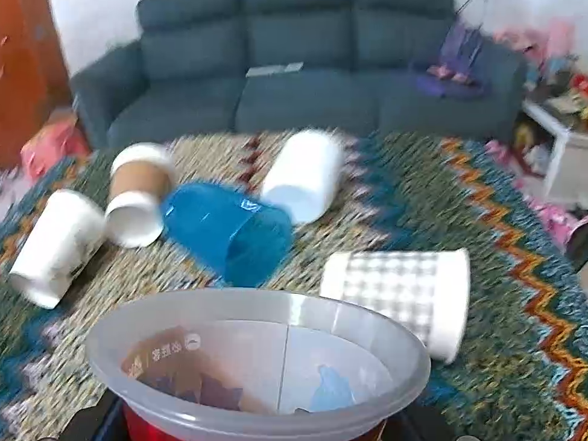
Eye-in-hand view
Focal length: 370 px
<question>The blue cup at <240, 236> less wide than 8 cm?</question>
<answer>Yes.</answer>
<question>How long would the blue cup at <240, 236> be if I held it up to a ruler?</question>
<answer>Looks like 10.5 cm.</answer>
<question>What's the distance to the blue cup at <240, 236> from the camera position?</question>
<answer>Its depth is about 25.0 cm.</answer>
